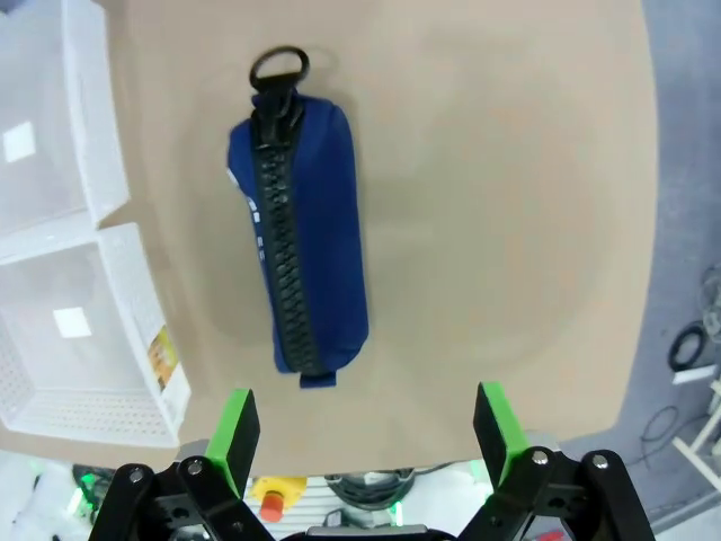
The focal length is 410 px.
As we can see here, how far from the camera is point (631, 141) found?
30.4 cm

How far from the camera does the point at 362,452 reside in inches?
17.14

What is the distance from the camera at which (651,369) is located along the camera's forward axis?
4.920 ft

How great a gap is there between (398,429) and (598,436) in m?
1.75

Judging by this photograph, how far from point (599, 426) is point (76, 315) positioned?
633mm

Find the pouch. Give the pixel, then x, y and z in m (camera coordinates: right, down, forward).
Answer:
[299, 248], at (-0.038, -0.017, 0.245)

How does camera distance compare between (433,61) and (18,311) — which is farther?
(18,311)

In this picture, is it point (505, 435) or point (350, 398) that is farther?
point (350, 398)

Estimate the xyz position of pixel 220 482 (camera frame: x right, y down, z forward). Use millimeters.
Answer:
(-36, 52, 90)

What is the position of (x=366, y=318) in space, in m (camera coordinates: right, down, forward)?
(0.004, 0.036, 0.354)

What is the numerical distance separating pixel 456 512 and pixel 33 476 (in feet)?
3.23

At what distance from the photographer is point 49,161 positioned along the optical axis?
12.12 inches

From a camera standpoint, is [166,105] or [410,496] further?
[410,496]

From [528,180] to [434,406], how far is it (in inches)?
9.54

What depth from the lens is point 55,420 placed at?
366 millimetres

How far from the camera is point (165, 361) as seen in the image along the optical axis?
1.159ft

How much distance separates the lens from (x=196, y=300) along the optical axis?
36.4 centimetres

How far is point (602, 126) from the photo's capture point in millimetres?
301
